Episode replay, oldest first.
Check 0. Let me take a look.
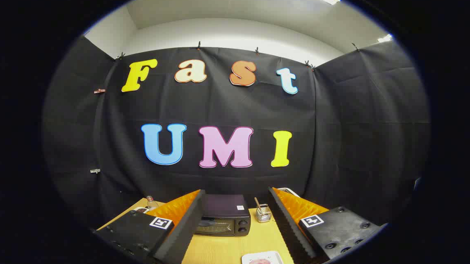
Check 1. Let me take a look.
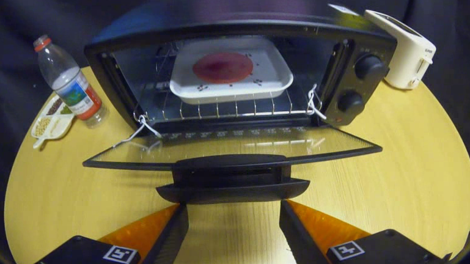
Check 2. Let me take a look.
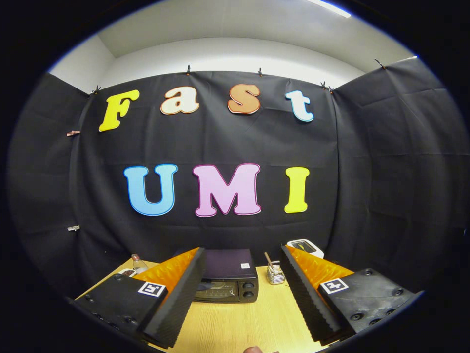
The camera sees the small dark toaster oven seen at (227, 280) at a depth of 42 centimeters.
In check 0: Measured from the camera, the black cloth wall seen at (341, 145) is 73 centimeters away.
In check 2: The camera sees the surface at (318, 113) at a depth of 82 centimeters.
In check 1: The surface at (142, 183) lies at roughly 23 centimeters from the camera.
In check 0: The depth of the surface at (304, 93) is 89 centimeters.
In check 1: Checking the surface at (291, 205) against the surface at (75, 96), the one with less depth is the surface at (291, 205).
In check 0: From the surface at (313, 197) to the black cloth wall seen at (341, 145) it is 53 centimeters.
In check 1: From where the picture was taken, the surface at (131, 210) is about 21 centimeters away.
